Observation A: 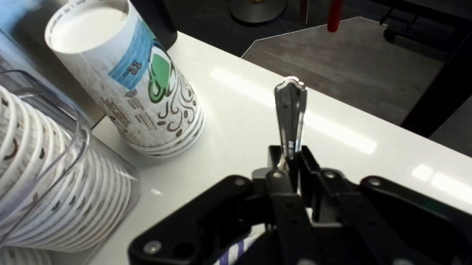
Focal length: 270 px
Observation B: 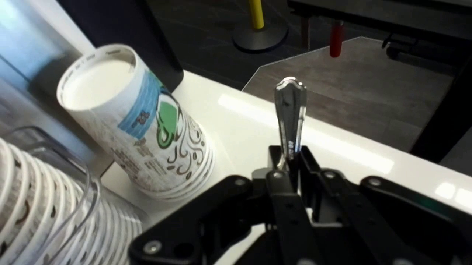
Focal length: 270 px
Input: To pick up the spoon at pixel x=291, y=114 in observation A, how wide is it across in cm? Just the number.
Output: 1.6
